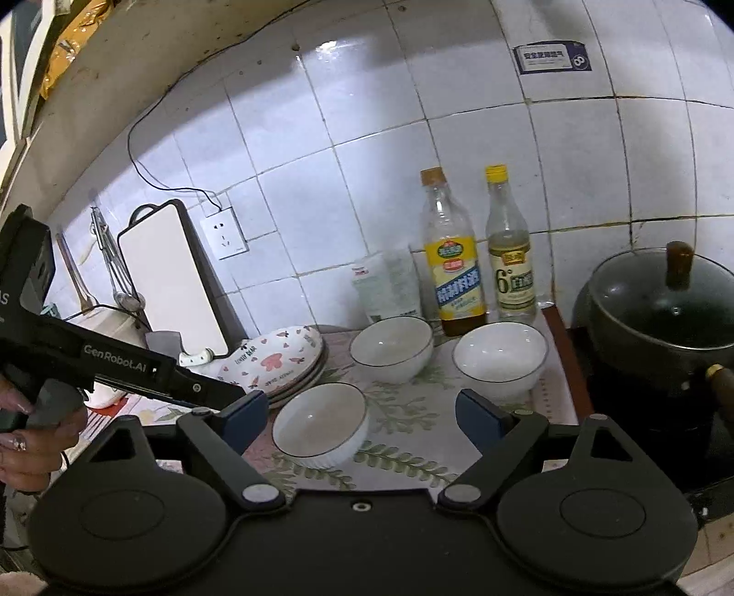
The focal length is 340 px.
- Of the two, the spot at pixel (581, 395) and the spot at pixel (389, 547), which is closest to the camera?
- The spot at pixel (389, 547).
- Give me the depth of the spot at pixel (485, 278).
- ~52.5 cm.
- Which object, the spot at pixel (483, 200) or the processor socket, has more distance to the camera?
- I can't tell, because I don't see any processor socket.
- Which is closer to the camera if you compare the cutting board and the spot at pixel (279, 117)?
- The spot at pixel (279, 117).
